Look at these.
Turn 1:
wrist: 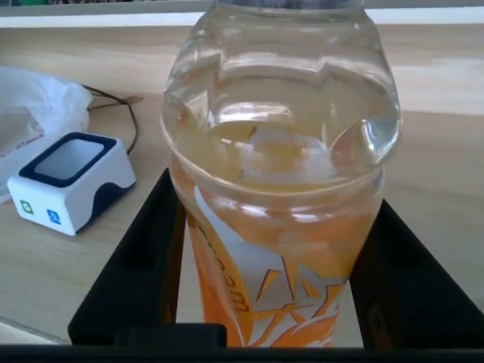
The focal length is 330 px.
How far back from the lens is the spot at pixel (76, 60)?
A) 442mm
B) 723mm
B) 723mm

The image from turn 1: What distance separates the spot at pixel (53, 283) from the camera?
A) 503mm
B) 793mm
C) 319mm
C) 319mm

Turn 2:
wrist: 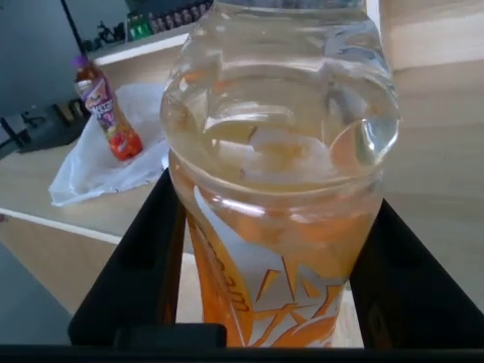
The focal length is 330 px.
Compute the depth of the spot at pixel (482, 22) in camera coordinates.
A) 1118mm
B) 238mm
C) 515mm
C) 515mm

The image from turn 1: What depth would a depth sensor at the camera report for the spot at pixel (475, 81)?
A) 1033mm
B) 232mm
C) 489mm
C) 489mm

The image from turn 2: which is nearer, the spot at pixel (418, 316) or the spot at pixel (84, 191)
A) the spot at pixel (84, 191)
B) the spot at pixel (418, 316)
B) the spot at pixel (418, 316)

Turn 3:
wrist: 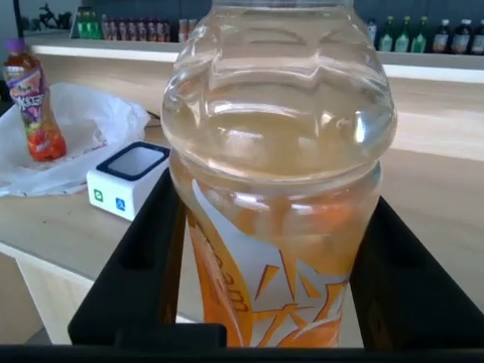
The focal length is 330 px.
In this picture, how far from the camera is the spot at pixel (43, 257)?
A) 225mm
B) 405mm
B) 405mm

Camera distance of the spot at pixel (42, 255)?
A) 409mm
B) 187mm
A) 409mm

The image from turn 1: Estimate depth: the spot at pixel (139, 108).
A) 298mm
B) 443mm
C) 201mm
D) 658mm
D) 658mm

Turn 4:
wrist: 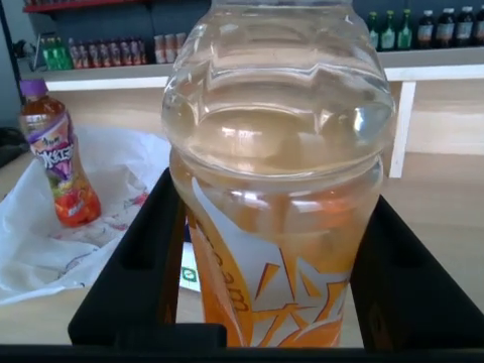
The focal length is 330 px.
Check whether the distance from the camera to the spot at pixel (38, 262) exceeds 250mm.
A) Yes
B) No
A) Yes

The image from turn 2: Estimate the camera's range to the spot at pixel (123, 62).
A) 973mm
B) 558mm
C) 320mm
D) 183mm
A) 973mm

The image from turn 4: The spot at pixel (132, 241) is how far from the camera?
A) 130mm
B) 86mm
B) 86mm

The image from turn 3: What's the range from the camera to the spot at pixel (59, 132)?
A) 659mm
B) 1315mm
A) 659mm

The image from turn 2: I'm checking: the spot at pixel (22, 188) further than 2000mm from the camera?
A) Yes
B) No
B) No

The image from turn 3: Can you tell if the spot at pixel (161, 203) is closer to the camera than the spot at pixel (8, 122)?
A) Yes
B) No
A) Yes

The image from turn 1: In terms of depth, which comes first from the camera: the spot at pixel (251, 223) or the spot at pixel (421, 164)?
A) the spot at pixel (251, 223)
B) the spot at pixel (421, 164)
A) the spot at pixel (251, 223)

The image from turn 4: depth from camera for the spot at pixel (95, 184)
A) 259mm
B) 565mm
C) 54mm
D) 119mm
B) 565mm

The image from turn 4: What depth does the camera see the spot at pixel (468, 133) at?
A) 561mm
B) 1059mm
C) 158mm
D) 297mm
A) 561mm

